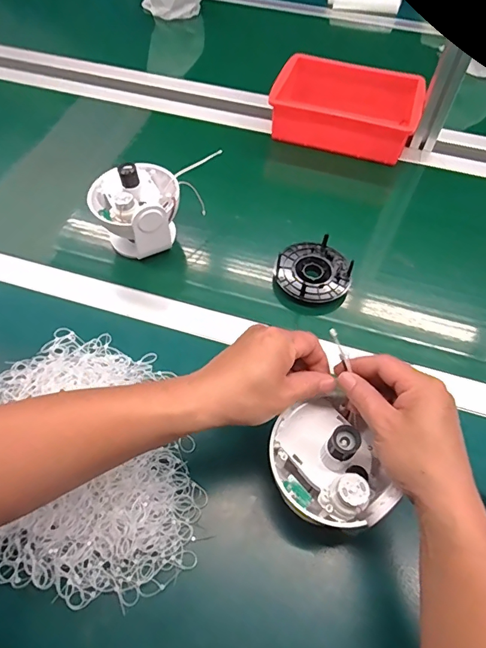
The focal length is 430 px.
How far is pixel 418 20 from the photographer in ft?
3.441

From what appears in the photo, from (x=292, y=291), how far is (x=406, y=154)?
15.03 inches

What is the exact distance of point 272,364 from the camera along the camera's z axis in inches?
13.66

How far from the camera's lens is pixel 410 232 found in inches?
34.61

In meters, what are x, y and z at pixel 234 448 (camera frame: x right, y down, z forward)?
(-0.010, 0.152, 0.529)

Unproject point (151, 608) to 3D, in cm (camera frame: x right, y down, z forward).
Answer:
(-8.0, 24.8, 38.0)

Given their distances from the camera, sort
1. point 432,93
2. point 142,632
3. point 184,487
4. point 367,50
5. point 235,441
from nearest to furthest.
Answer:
1. point 142,632
2. point 184,487
3. point 235,441
4. point 432,93
5. point 367,50

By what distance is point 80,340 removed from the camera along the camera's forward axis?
522 millimetres

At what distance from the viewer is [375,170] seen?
78.6 cm

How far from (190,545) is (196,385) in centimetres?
16.9

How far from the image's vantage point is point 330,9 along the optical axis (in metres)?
1.076

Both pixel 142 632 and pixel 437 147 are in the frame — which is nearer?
pixel 142 632

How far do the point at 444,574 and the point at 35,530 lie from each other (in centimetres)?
33.8

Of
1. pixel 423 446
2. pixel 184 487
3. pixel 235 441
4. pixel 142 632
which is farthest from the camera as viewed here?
pixel 235 441

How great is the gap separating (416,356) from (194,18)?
991 mm

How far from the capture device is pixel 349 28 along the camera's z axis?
1.090 m

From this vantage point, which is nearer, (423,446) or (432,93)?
(423,446)

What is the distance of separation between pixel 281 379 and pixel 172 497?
0.561 ft

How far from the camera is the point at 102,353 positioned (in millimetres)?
508

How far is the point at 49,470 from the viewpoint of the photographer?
0.312 meters

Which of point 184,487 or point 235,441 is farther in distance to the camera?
point 235,441

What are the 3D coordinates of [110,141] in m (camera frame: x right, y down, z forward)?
(-0.225, -0.309, 0.736)

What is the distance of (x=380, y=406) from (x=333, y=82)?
68.2 cm
